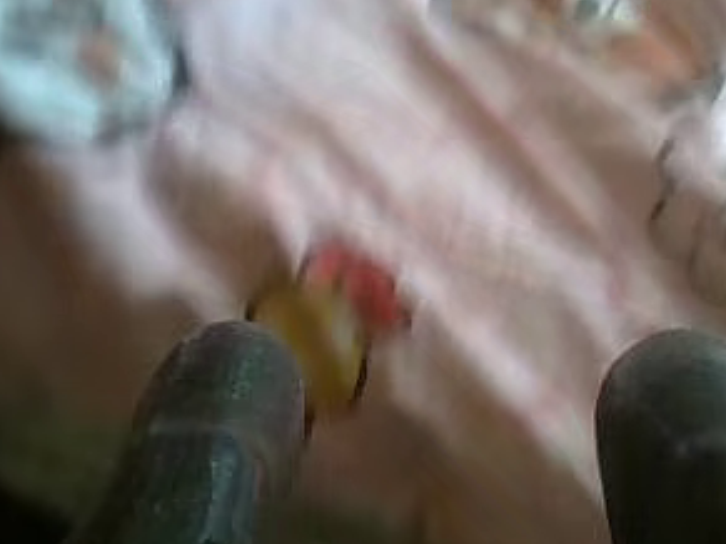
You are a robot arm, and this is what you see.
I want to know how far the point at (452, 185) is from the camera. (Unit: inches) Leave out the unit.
20.7
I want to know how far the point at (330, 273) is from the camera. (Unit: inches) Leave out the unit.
18.6
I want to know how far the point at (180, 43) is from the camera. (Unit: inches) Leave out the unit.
22.6
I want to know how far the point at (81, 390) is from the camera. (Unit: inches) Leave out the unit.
19.3
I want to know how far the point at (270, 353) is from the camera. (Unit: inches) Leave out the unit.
4.0
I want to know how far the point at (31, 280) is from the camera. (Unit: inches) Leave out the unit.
19.1
